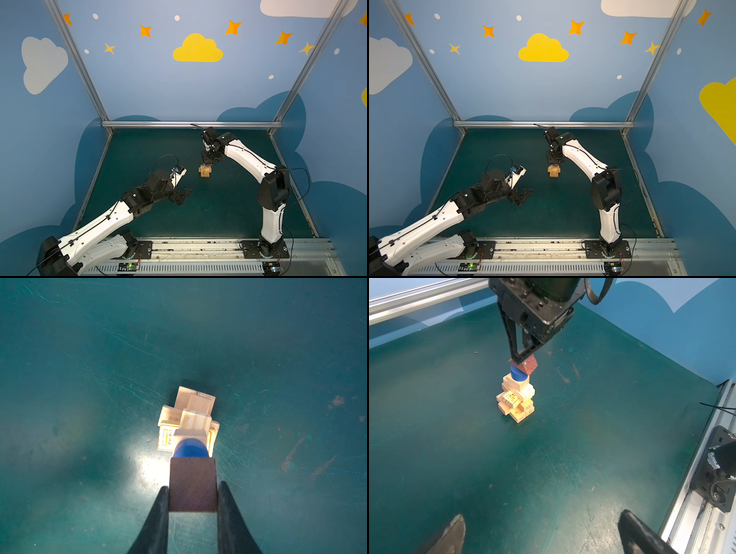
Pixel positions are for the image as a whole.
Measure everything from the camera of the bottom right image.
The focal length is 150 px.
Question: What is the depth value of the surface at x=661, y=462? I need it in metres.
Answer: 0.35

Question: Give me the range from the camera to the dark cube at x=527, y=365. I need it in metres.
Answer: 0.24

Question: Straight-line distance, the dark cube at x=527, y=365 to the surface at x=653, y=424? I need it in metres.
Answer: 0.34

Question: Which is the more faraway one, the surface at x=577, y=511 or the surface at x=653, y=424?
Answer: surface at x=653, y=424

Question: Under 0.54 m from the camera, the surface at x=584, y=526? Yes or no?
Answer: yes

Question: distance camera the surface at x=469, y=456
I need it in metres.
Answer: 0.27

